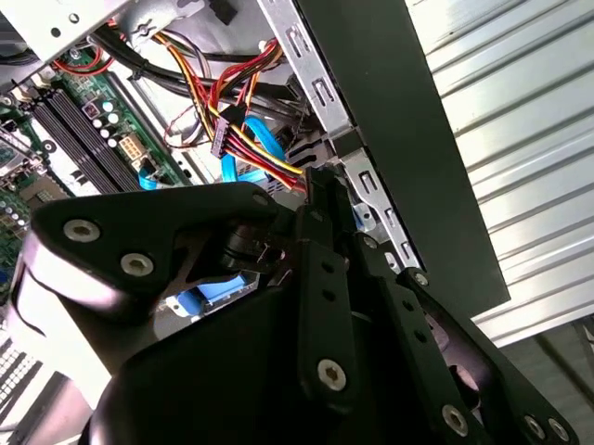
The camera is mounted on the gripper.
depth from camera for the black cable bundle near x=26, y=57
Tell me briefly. Depth: 10.7 inches.
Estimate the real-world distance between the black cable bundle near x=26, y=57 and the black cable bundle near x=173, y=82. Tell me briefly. Estimated: 4.7 inches.
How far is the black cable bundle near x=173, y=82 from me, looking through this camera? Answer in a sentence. The depth is 10.2 inches.
